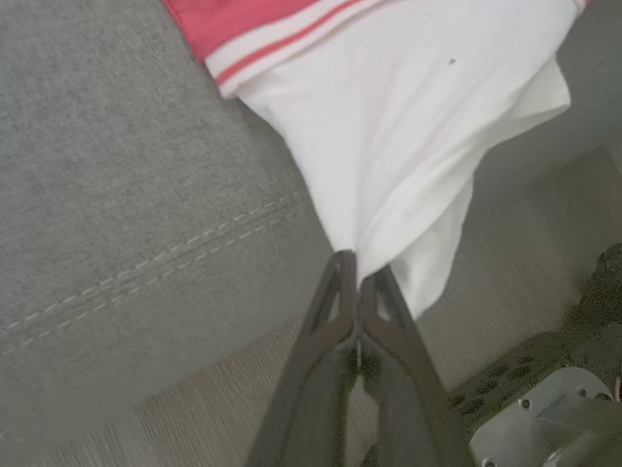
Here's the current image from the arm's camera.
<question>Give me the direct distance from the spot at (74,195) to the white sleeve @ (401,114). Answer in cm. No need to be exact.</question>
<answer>It comes to 12 cm.</answer>
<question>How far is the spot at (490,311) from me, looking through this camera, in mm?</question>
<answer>Depth: 564 mm.</answer>
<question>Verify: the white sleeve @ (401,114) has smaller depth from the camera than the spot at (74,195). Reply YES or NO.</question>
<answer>YES</answer>
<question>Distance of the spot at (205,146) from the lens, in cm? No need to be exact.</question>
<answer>About 17 cm from the camera.</answer>
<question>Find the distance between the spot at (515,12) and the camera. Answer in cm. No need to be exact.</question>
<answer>14 cm, roughly.</answer>
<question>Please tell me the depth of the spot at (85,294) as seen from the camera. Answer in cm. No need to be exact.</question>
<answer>That's 17 cm.</answer>
